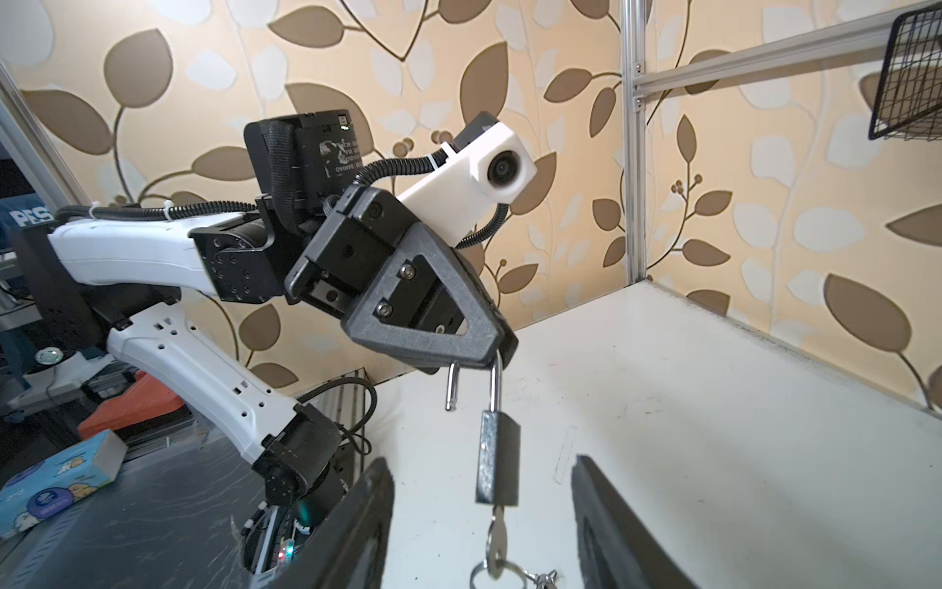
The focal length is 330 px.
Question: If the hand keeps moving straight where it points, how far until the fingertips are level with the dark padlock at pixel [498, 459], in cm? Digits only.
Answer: 1.5

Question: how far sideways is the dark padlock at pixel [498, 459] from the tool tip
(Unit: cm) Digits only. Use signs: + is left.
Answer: -0.7

